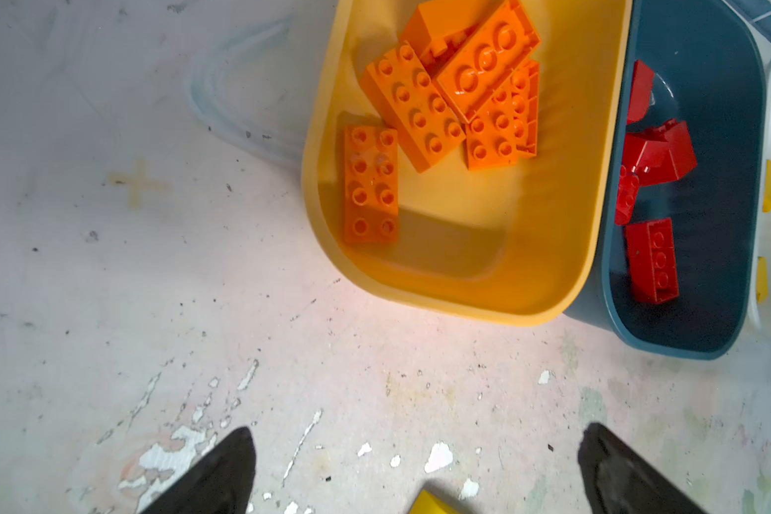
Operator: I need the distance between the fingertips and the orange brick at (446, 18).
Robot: About 19.9cm straight-line.
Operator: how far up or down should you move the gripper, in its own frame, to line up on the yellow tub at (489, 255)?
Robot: Go 2.7cm down.
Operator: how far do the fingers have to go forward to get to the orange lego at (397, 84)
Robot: That'd be 14.9cm.
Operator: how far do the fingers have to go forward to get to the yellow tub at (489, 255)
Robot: Something like 14.8cm.
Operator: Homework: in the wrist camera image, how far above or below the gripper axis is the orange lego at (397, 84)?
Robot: I'd say 7.8cm up.
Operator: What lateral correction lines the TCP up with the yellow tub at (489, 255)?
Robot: About 5.4cm right, I think.
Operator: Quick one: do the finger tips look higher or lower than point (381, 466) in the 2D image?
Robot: In the 2D image, the finger tips appear higher than point (381, 466).
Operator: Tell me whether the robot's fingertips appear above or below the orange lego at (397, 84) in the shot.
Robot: In the shot, the robot's fingertips are below the orange lego at (397, 84).
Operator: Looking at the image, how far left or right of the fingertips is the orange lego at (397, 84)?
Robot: Best guess: 0.9cm left.
